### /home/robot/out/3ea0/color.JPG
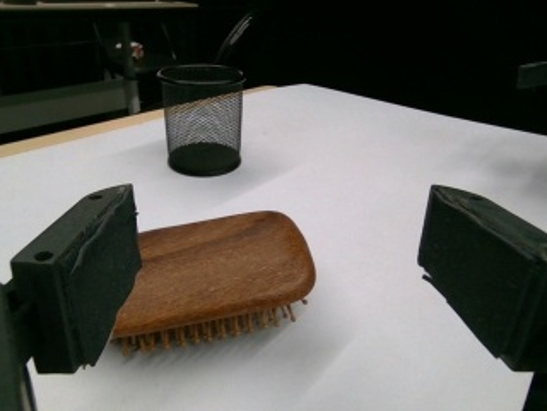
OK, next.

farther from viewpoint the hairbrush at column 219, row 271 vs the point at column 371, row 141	The point at column 371, row 141
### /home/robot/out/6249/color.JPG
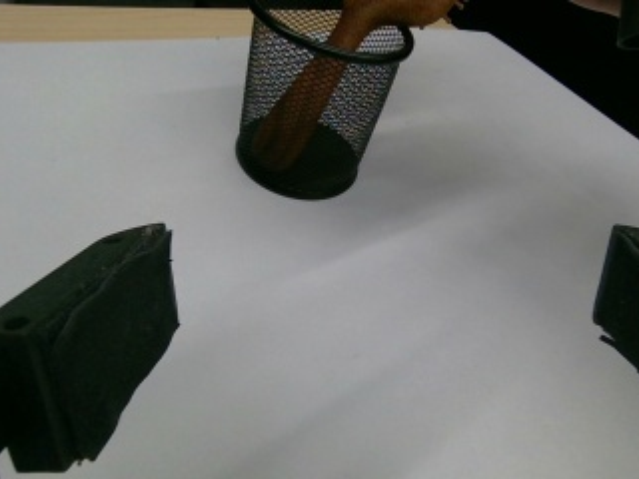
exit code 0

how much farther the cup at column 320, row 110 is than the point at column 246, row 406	42mm
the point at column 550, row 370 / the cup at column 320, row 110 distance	189mm
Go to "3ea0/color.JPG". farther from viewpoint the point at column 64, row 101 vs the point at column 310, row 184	The point at column 64, row 101
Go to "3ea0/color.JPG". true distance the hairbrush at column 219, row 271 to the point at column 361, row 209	194mm
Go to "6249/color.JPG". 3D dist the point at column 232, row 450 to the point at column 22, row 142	203mm
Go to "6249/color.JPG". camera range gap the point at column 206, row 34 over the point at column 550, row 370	174mm
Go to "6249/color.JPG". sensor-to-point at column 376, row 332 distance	222mm
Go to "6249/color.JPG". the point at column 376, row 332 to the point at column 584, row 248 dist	195mm
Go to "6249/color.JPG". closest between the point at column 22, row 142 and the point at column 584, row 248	The point at column 22, row 142
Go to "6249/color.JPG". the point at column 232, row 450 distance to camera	172mm
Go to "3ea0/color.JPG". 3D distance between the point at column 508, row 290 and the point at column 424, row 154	436mm
